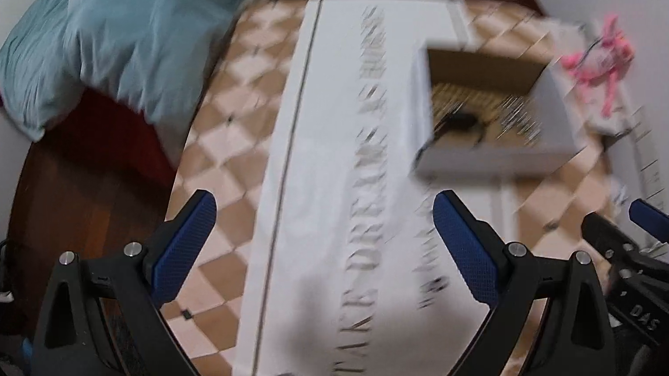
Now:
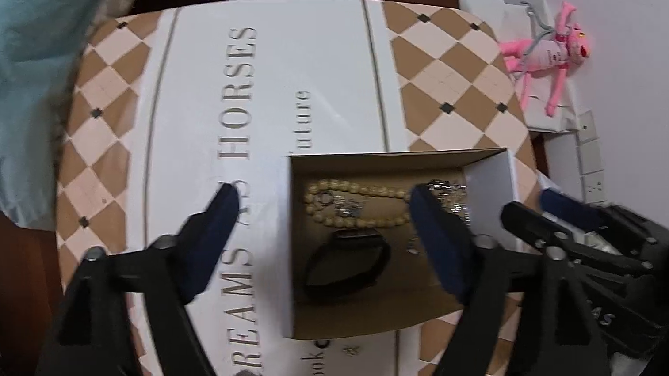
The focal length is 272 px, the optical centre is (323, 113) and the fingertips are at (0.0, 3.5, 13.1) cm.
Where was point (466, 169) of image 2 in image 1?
[531, 92]
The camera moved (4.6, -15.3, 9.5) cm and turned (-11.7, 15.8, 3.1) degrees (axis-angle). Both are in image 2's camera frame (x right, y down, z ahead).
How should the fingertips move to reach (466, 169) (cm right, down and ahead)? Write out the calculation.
Match in image 1: (531, 92)
Lens distortion: too large to triangulate
Depth ≈ 23.1 cm
Right of the camera ≈ 13.7 cm
Down from the camera ≈ 5.4 cm
From the fingertips = (right, down, depth) − fingertips = (13.7, 5.4, 23.1) − (0.0, 3.5, 13.1) = (13.7, 1.9, 10.0) cm
Would closing now pinch that exact spot? no
